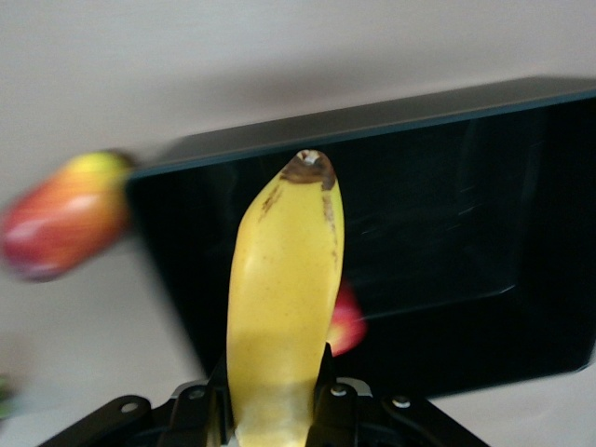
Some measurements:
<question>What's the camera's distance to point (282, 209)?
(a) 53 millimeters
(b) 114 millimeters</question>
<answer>(b) 114 millimeters</answer>
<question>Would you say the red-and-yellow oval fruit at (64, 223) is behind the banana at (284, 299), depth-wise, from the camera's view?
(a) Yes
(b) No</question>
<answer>(a) Yes</answer>
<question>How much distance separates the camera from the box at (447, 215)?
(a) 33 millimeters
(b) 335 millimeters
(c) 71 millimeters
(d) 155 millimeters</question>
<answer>(b) 335 millimeters</answer>
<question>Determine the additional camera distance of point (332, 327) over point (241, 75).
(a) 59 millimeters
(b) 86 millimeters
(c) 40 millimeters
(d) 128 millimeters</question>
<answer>(c) 40 millimeters</answer>
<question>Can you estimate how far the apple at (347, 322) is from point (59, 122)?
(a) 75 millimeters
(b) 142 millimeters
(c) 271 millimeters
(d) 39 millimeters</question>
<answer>(c) 271 millimeters</answer>
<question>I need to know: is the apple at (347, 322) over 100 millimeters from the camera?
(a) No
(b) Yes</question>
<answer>(b) Yes</answer>
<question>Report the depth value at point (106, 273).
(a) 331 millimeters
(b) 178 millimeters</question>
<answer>(a) 331 millimeters</answer>
